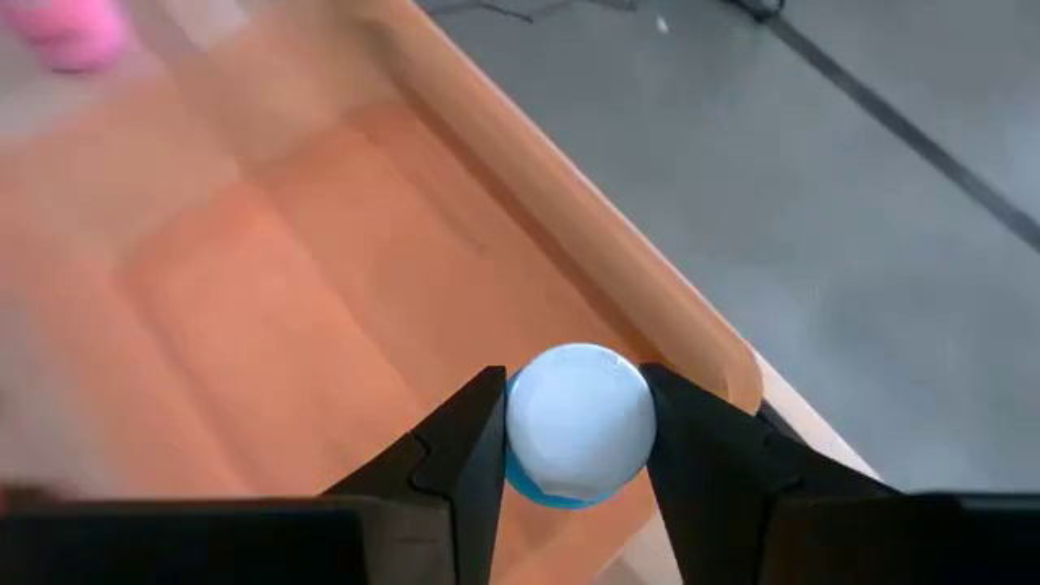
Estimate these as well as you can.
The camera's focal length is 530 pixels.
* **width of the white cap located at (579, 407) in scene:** 2.6 cm
